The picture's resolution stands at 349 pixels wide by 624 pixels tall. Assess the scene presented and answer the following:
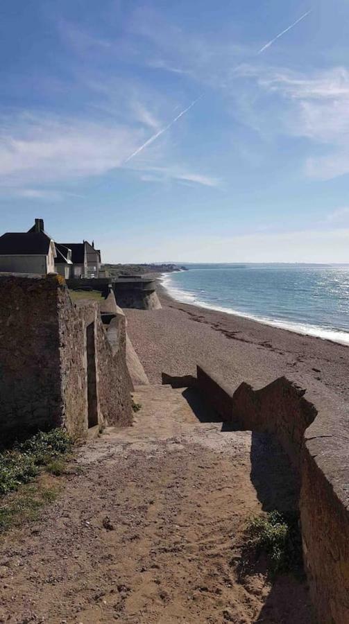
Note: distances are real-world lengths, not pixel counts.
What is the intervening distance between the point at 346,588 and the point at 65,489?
11.3 feet

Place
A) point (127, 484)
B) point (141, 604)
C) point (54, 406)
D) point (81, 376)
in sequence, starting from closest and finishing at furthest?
point (141, 604) < point (127, 484) < point (54, 406) < point (81, 376)

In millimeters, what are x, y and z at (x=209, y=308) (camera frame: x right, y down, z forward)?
(4851, -534, 58750)

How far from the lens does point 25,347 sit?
20.2 ft

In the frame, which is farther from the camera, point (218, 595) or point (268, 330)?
point (268, 330)

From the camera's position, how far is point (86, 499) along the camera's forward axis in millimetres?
4875

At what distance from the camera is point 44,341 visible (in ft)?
20.2

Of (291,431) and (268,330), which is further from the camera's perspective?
(268,330)

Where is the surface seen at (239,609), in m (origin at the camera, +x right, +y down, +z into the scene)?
(0.54, 2.45, 3.46)

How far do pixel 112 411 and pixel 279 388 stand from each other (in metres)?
4.21

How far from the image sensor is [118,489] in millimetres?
5141

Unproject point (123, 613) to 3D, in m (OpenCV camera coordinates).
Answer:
(-0.42, 2.47, 3.43)

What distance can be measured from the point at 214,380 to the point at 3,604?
401 inches

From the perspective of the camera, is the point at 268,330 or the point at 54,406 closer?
the point at 54,406

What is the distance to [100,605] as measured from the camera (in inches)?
138

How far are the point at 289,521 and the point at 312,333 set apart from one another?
35.2 m

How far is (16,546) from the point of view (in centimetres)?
407

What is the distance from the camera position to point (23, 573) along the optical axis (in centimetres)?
378

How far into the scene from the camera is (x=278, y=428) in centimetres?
660

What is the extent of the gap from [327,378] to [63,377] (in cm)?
1921

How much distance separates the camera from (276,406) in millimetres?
6898

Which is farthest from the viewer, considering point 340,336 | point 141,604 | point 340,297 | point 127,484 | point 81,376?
point 340,297

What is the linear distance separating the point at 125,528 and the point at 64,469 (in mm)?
1419
